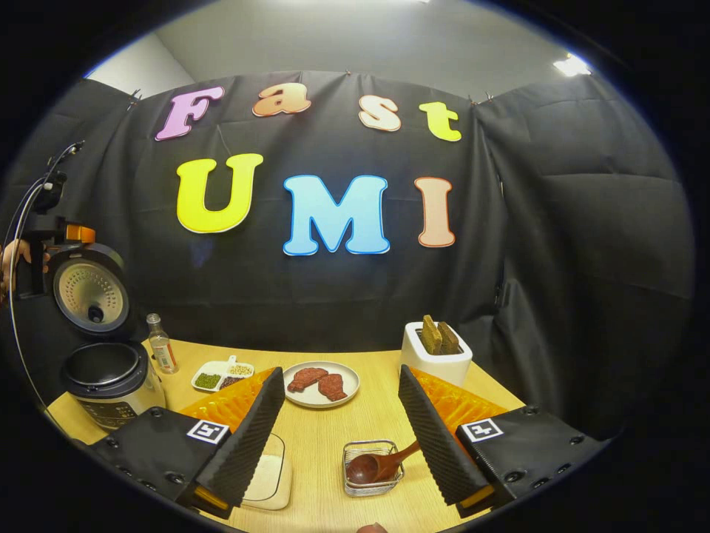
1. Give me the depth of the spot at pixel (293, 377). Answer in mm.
543 millimetres
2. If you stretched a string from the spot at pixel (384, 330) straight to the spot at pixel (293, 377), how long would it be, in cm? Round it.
43 centimetres
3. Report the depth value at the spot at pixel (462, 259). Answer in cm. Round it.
91 centimetres
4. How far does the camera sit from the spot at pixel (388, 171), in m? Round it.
0.83 metres
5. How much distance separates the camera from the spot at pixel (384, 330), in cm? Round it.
87 centimetres
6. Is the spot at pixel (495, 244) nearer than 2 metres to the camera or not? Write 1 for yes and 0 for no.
1
